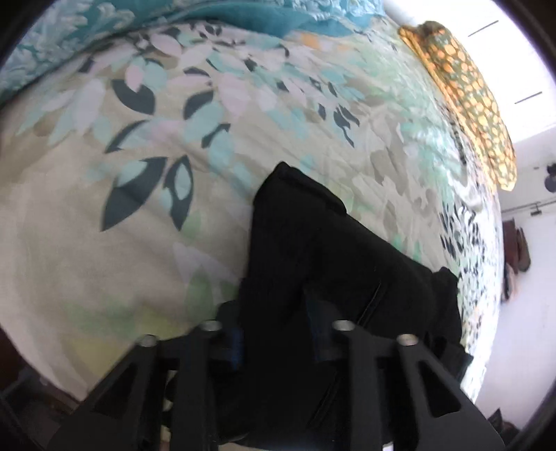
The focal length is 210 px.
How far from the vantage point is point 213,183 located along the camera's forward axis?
0.14 meters

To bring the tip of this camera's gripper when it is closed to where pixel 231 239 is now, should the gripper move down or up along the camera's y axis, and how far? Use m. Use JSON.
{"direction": "up", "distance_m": 0.028}

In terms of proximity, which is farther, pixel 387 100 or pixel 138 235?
pixel 387 100

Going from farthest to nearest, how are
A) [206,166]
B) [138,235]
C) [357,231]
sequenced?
[357,231], [206,166], [138,235]

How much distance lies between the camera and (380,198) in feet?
0.70

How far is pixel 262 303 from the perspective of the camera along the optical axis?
0.13m

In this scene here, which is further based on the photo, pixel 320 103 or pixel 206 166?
pixel 320 103

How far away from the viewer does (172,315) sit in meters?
0.11

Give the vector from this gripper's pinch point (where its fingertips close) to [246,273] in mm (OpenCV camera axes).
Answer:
(-18, -6, 5)

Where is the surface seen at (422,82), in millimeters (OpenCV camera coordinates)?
(494, -497, 463)

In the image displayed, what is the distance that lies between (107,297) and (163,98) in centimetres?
14.5

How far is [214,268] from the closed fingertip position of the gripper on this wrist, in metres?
0.04

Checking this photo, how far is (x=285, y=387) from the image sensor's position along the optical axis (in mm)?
125

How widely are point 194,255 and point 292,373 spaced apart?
10.6 cm

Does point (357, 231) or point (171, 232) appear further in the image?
point (357, 231)

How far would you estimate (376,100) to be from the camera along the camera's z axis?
10.13 inches

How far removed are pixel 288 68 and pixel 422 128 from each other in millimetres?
309

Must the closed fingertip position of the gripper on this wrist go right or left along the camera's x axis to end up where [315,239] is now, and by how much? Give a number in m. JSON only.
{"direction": "right", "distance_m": 0.027}

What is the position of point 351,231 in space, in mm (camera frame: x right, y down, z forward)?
(57, 2, 153)

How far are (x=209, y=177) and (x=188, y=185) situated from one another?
15 mm

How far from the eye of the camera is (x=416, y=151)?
0.29m

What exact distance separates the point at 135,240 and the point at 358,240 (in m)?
0.15

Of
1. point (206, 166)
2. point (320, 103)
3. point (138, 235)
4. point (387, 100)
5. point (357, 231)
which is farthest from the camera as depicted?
point (387, 100)

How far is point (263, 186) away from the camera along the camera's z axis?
147 mm

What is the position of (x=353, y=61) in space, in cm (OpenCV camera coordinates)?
(13.2, -28.2, 26.0)

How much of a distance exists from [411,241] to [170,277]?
25.8cm

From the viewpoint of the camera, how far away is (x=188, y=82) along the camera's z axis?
0.14 m
